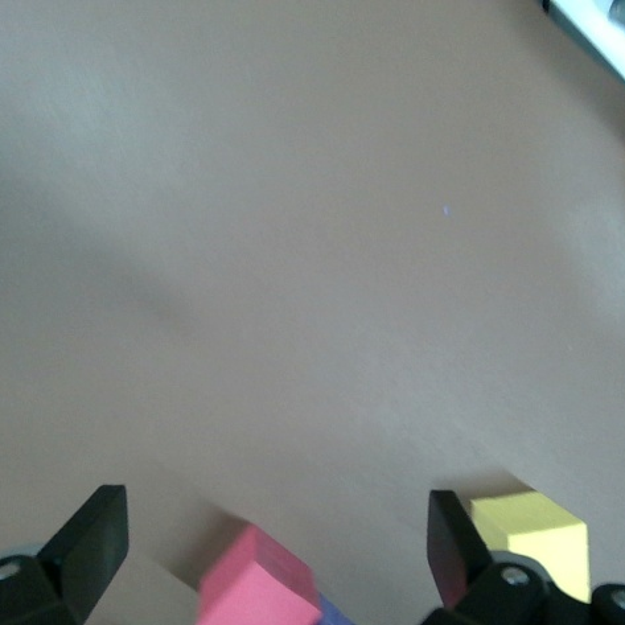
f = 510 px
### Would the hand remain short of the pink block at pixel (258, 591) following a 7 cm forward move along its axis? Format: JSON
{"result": true}

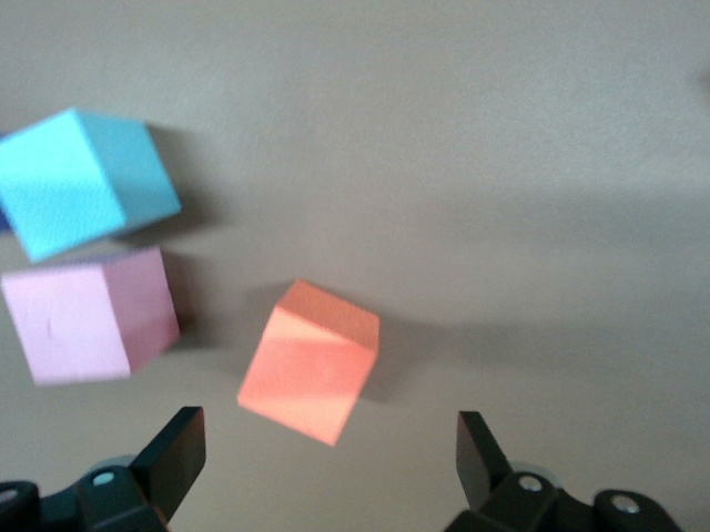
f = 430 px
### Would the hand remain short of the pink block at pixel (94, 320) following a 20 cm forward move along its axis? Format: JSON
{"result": false}

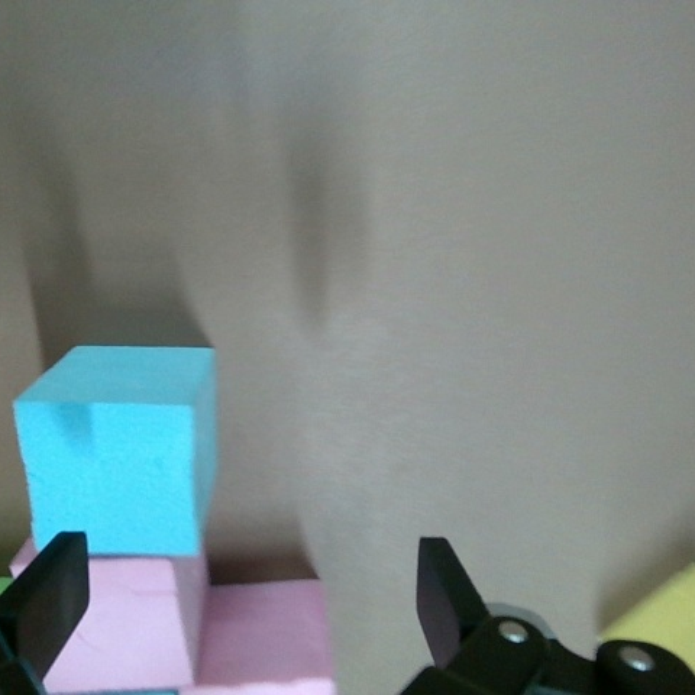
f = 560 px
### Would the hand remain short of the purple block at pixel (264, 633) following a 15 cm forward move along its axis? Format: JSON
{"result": false}

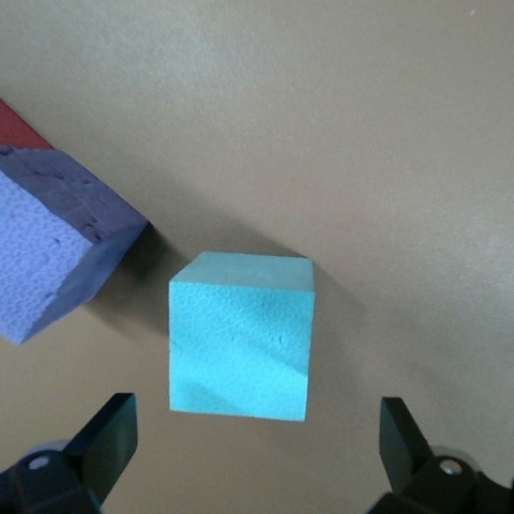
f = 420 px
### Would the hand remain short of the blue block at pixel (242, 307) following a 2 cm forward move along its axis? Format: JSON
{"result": false}

